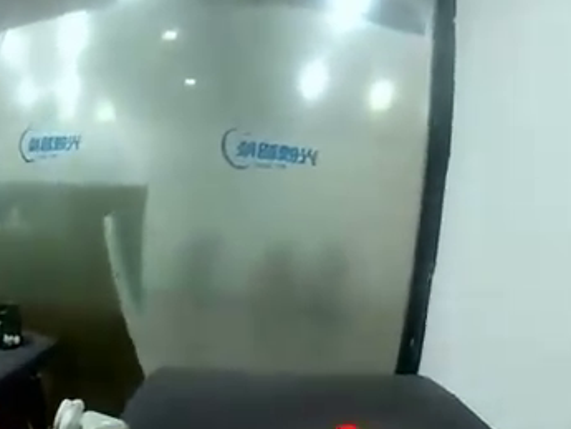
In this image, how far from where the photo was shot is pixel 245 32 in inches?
34.91

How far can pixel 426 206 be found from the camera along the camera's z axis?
87.9 cm

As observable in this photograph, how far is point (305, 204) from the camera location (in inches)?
34.60

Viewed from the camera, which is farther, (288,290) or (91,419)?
(288,290)

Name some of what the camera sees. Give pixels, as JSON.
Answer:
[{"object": "frosted glass partition", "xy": [182, 169]}]

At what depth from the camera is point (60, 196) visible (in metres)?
0.84

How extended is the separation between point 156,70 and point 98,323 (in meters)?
0.69

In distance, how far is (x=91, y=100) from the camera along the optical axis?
0.86 m

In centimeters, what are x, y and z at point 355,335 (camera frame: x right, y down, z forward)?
(18.1, 31.9, 87.5)

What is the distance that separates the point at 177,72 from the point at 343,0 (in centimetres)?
50.8

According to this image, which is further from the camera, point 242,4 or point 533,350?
point 242,4

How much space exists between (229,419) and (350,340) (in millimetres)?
436

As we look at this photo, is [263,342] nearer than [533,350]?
No

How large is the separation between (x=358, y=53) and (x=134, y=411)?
99.6 centimetres

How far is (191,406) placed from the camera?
22.62 inches

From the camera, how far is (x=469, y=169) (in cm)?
75.8

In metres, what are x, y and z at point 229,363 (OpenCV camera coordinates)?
(-0.160, 0.382, 0.858)

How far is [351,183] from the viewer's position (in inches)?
34.90
